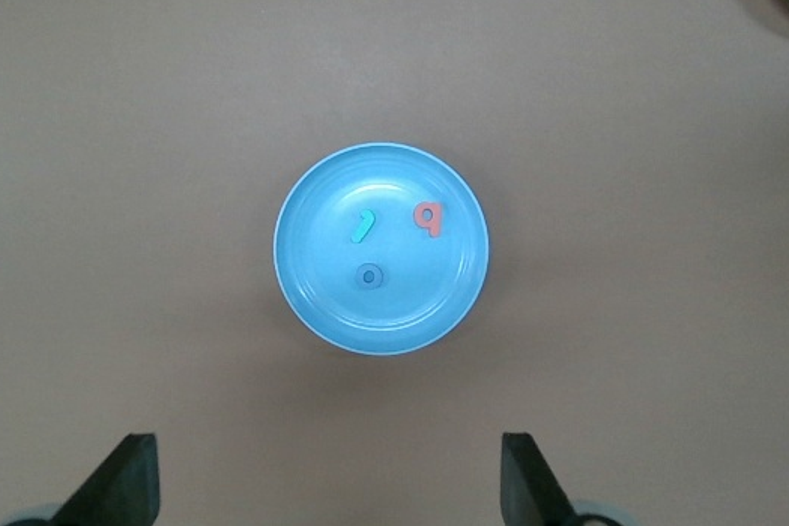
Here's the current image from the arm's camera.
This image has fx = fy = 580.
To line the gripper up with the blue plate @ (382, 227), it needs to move 2.3cm right.
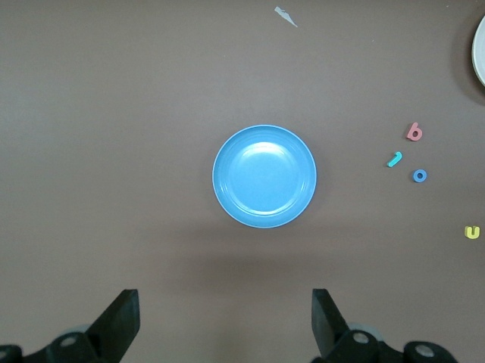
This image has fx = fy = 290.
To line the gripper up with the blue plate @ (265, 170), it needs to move 5.0cm right.
